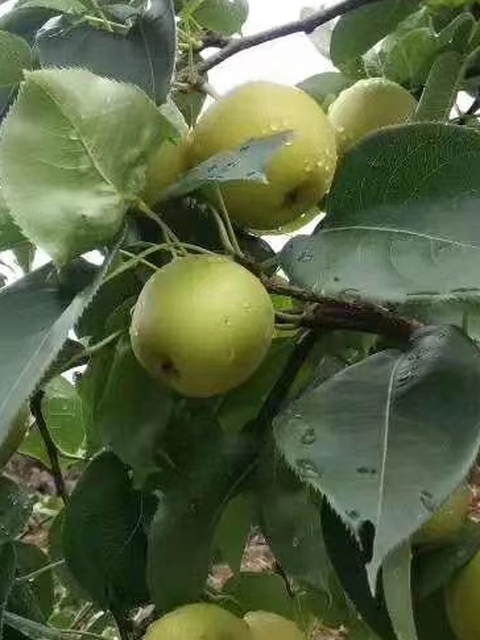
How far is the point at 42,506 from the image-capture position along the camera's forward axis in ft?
3.83

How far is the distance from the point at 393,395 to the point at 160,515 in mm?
186

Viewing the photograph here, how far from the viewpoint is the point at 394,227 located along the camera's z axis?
49 centimetres

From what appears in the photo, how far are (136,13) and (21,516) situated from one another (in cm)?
30

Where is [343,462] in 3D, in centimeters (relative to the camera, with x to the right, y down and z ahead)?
(4, 6, 42)

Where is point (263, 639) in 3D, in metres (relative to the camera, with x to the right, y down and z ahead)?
(0.01, 0.20, 0.64)

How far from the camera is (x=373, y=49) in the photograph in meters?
0.88

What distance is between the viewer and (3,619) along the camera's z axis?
62cm

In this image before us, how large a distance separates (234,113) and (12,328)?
0.16m

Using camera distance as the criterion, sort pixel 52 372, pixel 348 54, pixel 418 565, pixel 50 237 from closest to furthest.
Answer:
pixel 50 237
pixel 52 372
pixel 418 565
pixel 348 54

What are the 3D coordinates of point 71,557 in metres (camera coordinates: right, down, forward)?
(-0.10, 0.14, 0.63)

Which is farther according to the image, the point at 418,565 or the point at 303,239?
the point at 418,565

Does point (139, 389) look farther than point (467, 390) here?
Yes

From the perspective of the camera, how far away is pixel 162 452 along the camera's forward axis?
1.93 ft

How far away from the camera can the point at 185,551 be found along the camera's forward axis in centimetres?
58

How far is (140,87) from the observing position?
501 millimetres

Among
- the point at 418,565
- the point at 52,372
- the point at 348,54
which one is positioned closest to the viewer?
the point at 52,372

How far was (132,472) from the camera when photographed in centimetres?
63

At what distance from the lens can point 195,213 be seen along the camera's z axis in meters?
0.52

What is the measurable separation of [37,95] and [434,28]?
1.85 ft

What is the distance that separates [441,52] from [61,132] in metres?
0.44

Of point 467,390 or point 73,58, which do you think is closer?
point 467,390

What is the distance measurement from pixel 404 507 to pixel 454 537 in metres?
0.23
